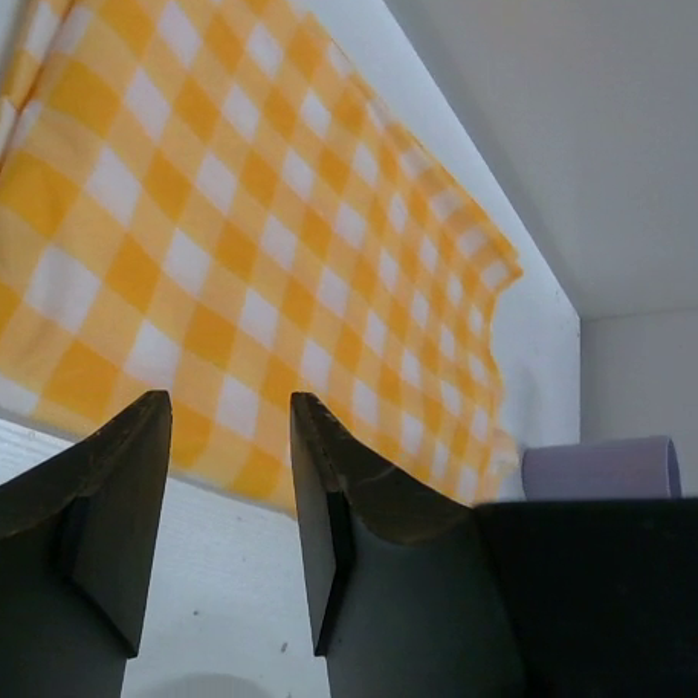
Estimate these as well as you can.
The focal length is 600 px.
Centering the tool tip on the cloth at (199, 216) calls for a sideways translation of 2.4 cm to the left.
